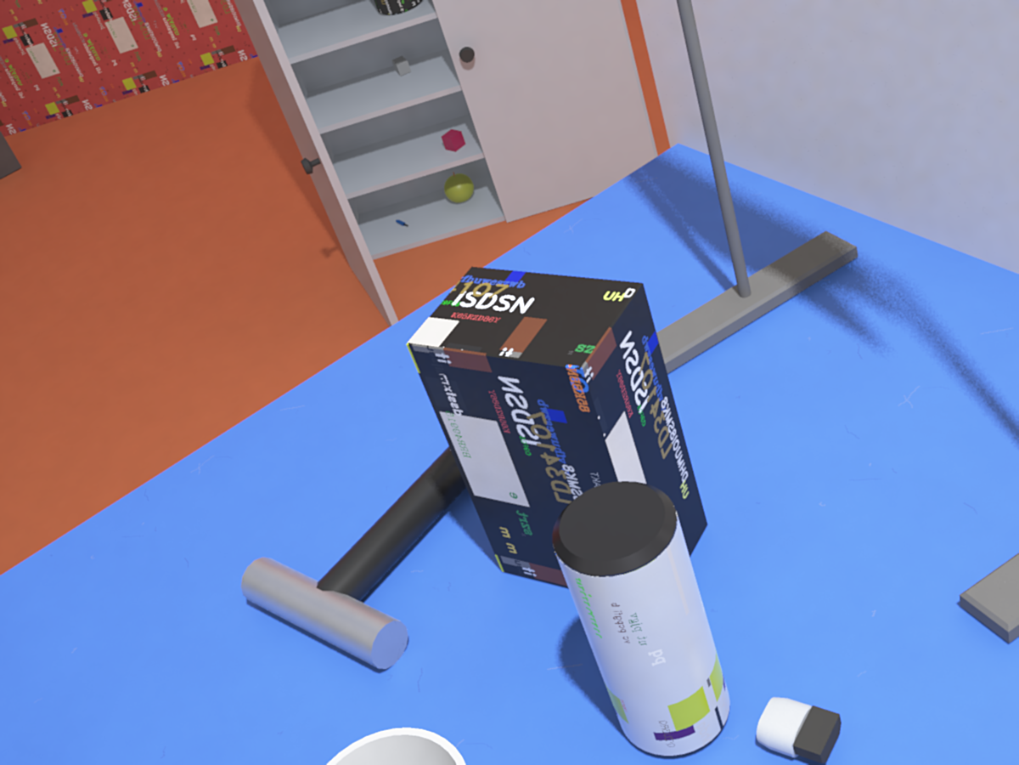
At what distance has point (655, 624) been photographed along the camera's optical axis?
0.529 meters

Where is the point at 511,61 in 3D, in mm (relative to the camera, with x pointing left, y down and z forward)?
(-4, -572, 2273)

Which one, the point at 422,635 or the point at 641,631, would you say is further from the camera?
the point at 422,635

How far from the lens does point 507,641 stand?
26.42 inches

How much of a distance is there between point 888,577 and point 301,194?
233.8cm

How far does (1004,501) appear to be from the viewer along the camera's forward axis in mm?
649

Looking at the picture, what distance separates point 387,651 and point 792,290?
351 millimetres

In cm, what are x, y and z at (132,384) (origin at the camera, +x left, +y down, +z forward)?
(71.5, 0.4, 241.0)

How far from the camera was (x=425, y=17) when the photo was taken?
7.305 feet

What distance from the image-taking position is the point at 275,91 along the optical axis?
224.1 cm

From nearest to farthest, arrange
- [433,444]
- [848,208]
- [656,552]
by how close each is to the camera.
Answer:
[656,552] → [433,444] → [848,208]

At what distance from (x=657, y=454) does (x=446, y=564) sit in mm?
162

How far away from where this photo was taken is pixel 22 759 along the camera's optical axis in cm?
70.5

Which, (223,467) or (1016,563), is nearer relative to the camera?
(1016,563)

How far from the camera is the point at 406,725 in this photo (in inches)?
25.48

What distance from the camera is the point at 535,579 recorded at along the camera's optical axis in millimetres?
697

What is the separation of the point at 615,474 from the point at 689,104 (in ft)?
1.524
